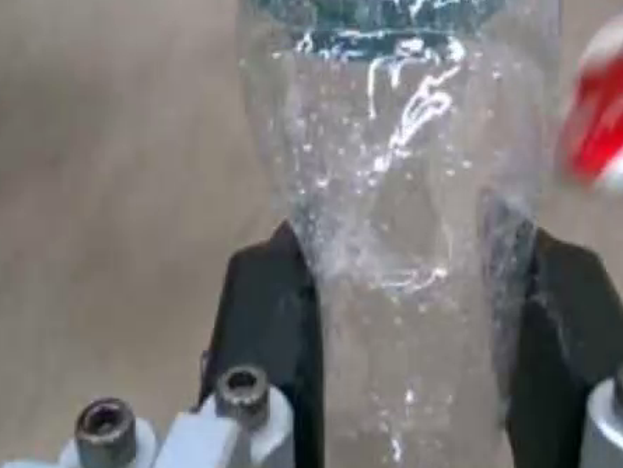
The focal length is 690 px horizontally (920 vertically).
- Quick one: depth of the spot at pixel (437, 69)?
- approximately 10.6 centimetres
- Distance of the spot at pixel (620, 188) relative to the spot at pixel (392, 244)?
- approximately 45.3 centimetres
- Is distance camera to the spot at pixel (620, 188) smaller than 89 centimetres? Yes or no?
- yes
